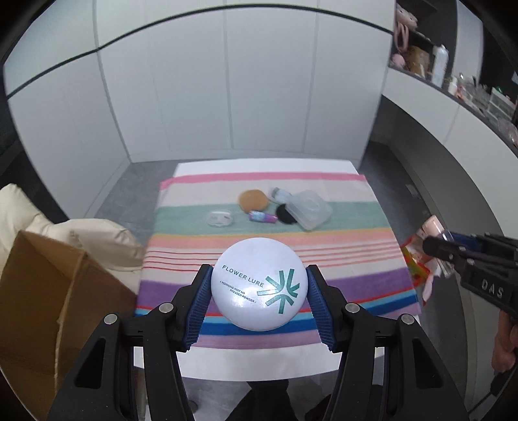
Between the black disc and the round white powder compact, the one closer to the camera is the round white powder compact.
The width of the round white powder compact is 0.05 metres.
